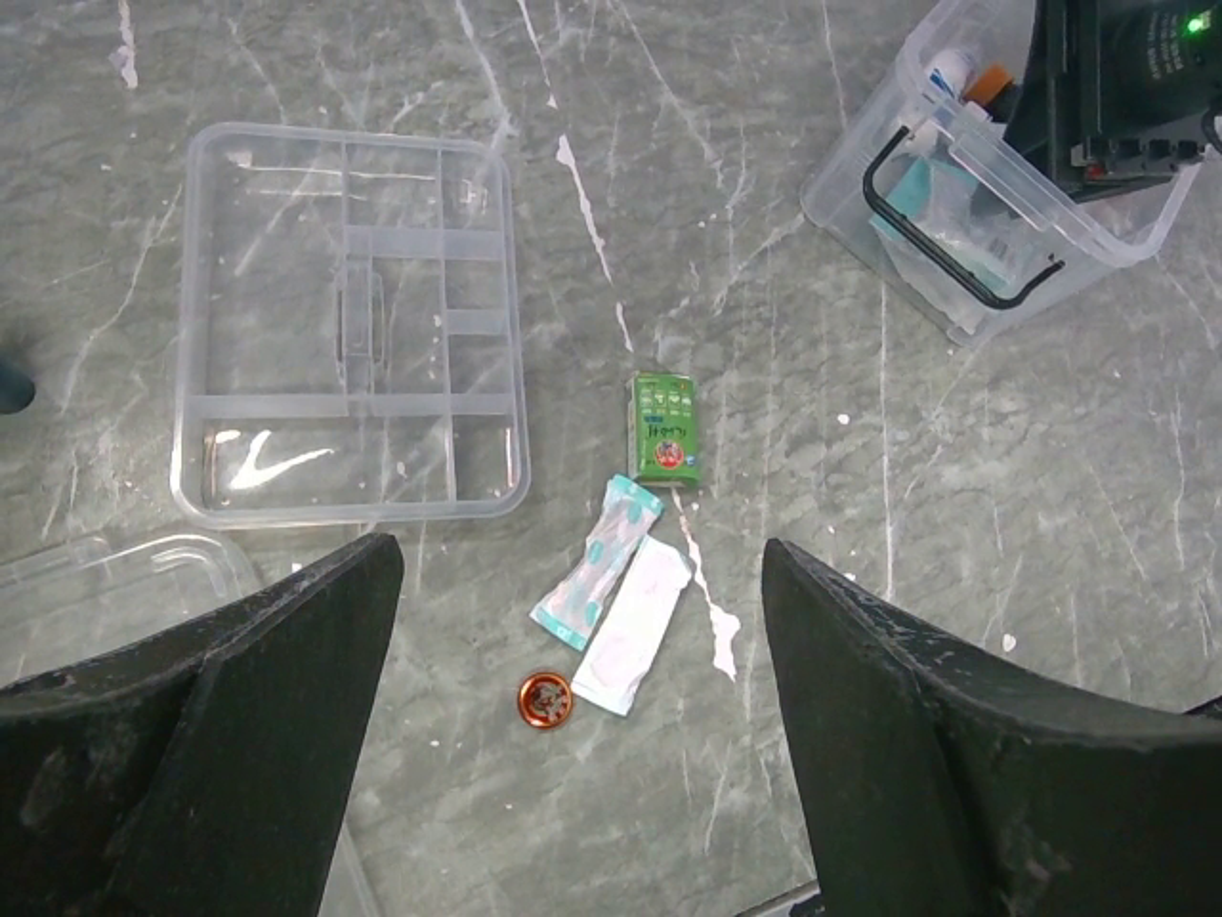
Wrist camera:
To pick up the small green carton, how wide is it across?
3.5 centimeters

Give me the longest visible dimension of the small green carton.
6.0 centimeters

